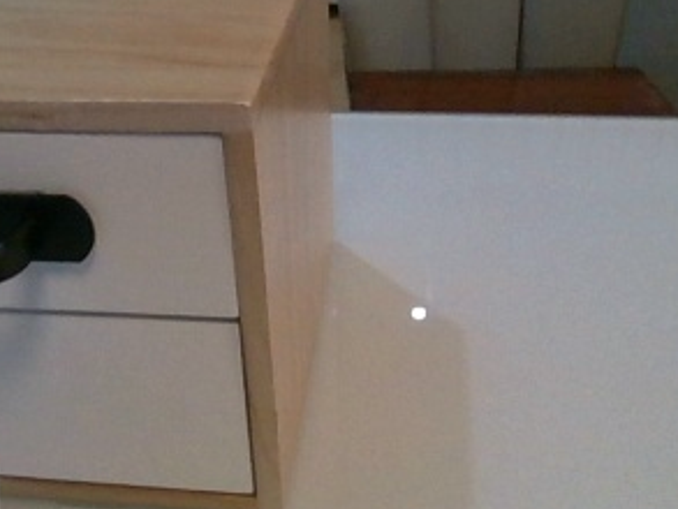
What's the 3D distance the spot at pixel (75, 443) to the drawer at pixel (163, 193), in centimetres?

The distance separating the spot at pixel (75, 443) and the drawer at pixel (163, 193) is roughly 14.4 cm.

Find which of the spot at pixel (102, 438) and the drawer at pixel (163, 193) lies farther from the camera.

Checking the spot at pixel (102, 438) against the drawer at pixel (163, 193), the farther from the camera turns out to be the spot at pixel (102, 438).

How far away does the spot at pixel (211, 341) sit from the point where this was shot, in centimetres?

The spot at pixel (211, 341) appears at a camera distance of 37.0 cm.

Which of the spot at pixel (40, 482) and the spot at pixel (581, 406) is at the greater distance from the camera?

From the camera's viewpoint, the farther of the spot at pixel (40, 482) and the spot at pixel (581, 406) is the spot at pixel (581, 406).

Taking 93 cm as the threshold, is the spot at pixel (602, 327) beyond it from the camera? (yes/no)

No.

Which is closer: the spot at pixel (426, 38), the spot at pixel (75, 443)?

Measured from the camera, the closer of the spot at pixel (426, 38) and the spot at pixel (75, 443) is the spot at pixel (75, 443).

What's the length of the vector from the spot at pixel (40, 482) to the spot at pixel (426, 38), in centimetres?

Taking depth into account, the spot at pixel (40, 482) and the spot at pixel (426, 38) are 88.1 cm apart.

